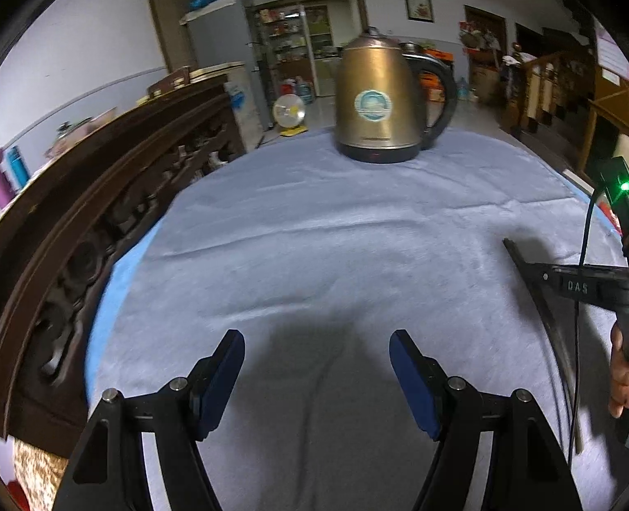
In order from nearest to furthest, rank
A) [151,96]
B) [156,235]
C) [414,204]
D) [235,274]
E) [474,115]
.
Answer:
1. [235,274]
2. [414,204]
3. [156,235]
4. [151,96]
5. [474,115]

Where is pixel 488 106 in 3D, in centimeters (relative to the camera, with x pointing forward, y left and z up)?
(289.7, -290.4, 255.1)

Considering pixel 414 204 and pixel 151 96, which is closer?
pixel 414 204

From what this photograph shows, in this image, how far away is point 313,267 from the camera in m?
0.244

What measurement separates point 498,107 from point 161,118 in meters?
4.577

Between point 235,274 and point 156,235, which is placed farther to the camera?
point 156,235

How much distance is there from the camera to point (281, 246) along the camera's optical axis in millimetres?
272

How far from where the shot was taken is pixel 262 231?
295mm

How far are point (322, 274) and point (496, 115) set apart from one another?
4.104m

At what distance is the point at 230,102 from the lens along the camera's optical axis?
0.686m

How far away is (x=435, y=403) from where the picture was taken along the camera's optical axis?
62 mm

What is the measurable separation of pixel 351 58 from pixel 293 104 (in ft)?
7.042

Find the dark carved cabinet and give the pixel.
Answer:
(90, 200)

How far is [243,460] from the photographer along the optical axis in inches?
5.04

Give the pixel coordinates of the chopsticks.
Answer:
[539,299]

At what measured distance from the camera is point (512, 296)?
18.2 cm

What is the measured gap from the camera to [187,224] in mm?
338

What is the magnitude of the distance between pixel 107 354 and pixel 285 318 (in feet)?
0.704

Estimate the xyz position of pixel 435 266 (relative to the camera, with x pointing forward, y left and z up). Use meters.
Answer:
(0.222, -0.117, -0.010)
